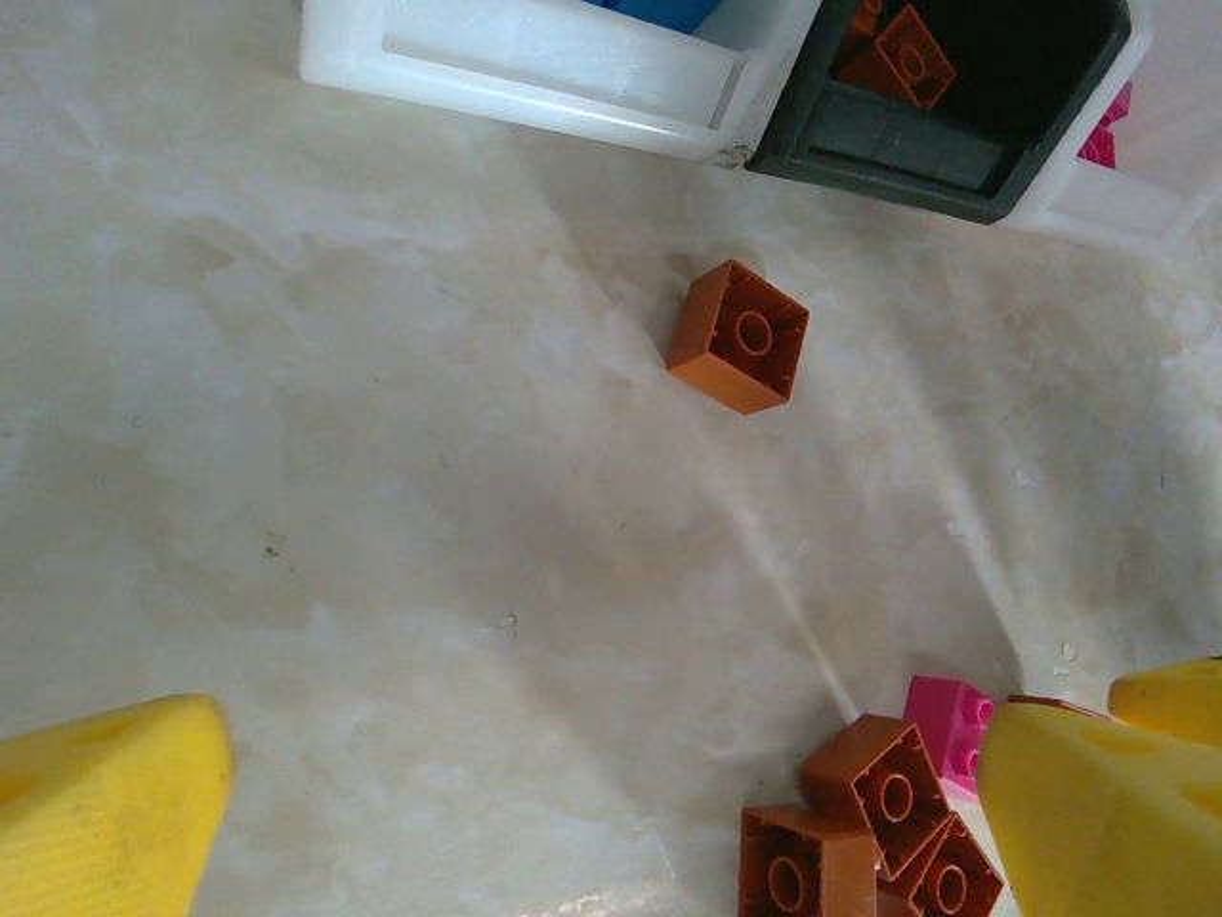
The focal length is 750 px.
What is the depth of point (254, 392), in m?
0.167
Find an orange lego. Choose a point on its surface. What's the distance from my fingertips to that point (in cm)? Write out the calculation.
Where the fingertips would meet: at (604, 739), depth ≈ 9.4 cm
Orange lego: at (736, 344), depth ≈ 21.1 cm
Forward = object depth − fingertip depth = 21.1 − 9.4 = 11.7 cm
Right of the fingertips ≈ 3.8 cm
Down from the fingertips ≈ -6.8 cm
Total distance = √(forward² + right² + down²) = √(11.7² + 3.8² + (-6.8)²) = 14.1 cm
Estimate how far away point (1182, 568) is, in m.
0.356
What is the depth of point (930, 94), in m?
0.273
